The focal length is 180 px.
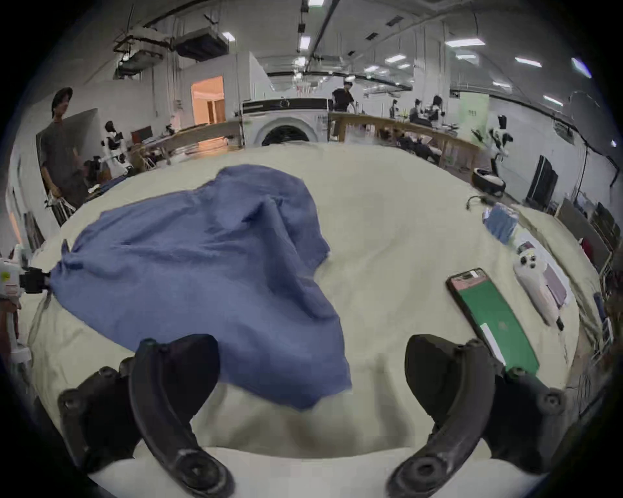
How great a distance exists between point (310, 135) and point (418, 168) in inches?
34.14

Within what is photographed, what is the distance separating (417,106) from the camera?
129.63 inches

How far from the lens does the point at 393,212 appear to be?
285 millimetres

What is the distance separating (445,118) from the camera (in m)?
2.47

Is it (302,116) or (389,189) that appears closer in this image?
(389,189)

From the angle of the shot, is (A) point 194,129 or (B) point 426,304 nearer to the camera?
(B) point 426,304

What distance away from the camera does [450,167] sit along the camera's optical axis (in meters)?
3.08

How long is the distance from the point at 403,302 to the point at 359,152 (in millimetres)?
651

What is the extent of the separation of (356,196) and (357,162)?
10.35 inches

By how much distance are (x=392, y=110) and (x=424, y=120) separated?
15.001ft

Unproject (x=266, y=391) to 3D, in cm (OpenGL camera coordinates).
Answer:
(-3.1, -9.8, -10.1)

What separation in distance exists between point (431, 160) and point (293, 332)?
4.30 meters

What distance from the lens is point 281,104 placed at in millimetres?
955

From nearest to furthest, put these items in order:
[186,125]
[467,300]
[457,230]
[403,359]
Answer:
[403,359]
[467,300]
[457,230]
[186,125]

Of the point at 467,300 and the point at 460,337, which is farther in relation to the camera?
the point at 467,300

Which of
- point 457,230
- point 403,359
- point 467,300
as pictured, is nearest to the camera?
point 403,359

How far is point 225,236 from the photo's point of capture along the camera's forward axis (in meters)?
0.21

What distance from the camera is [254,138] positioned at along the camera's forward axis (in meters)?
1.09

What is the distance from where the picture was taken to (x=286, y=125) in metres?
1.06

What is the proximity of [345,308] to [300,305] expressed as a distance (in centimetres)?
4.0

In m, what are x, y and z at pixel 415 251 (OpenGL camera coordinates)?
(0.134, -0.003, -0.213)

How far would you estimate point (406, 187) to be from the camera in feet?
1.25

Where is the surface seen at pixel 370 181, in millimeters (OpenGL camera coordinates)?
(134, 156, -390)
